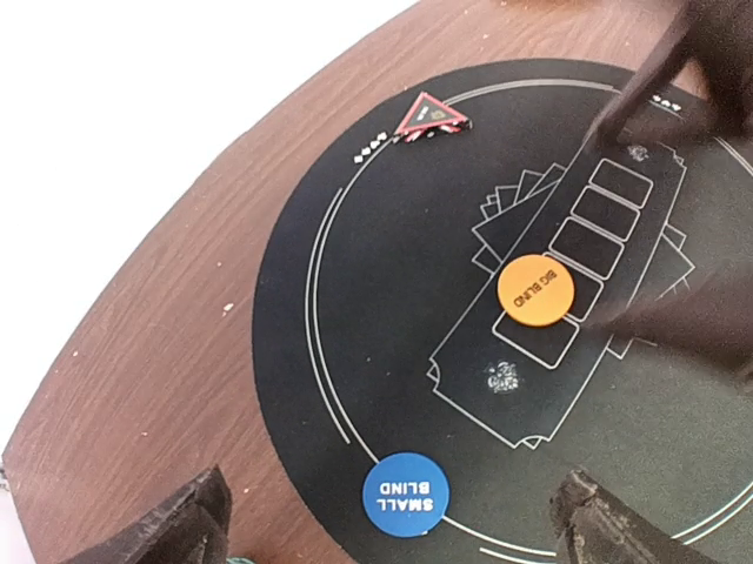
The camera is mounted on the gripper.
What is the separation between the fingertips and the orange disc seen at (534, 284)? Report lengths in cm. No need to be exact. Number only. 18
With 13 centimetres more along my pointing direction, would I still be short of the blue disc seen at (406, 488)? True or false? false
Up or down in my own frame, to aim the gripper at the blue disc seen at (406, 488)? down
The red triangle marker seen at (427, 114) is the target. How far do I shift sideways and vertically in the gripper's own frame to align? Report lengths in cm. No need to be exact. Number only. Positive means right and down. [3, -10]
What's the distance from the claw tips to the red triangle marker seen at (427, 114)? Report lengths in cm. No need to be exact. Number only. 32
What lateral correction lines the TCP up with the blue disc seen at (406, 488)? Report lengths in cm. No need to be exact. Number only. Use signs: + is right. 1
